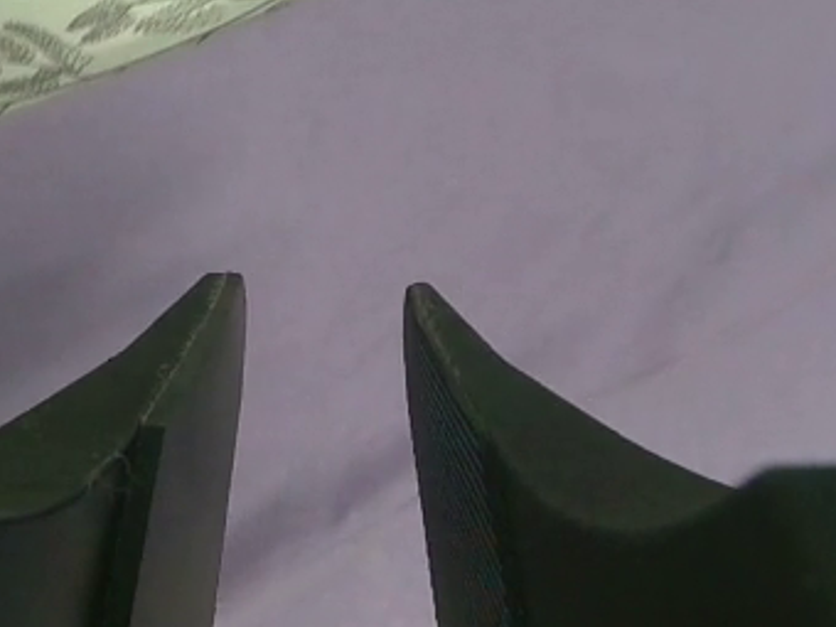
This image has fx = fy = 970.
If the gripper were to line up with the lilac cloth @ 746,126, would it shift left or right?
right
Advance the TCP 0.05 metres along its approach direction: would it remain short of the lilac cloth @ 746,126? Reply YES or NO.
YES
